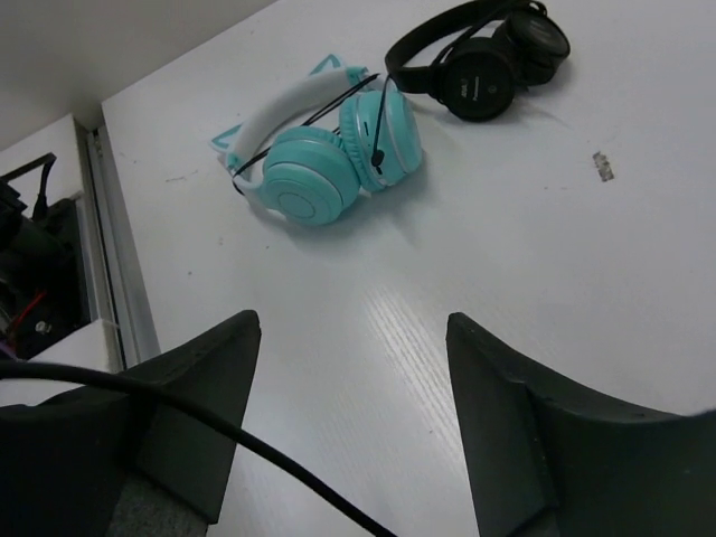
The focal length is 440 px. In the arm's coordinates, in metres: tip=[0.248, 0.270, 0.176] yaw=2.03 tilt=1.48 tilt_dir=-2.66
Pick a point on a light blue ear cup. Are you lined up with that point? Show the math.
Light blue ear cup: at (311, 184)
Going straight down, the gripper lands at: (425, 435)
Gap right in the image ≈ -0.063 m
Gap up in the image ≈ 0.172 m
Image right, in the arm's axes = (cos(yaw), sin(yaw)) = (cos(2.03), sin(2.03)) = (-0.443, 0.896)
Image up, in the arm's axes = (-sin(yaw), cos(yaw)) = (-0.896, -0.443)
Move = gap right × image right + gap up × image up = -0.063 × (-0.443, 0.896) + 0.172 × (-0.896, -0.443) = (-0.126, -0.133) m
Target = tip + move = (0.248, 0.270) + (-0.126, -0.133) = (0.122, 0.137) m
Distance to move = √((-0.126)² + (-0.133)²) = 0.183 m
Lined up (within 0.02 m)? 0.183 ≥ 0.02, so no
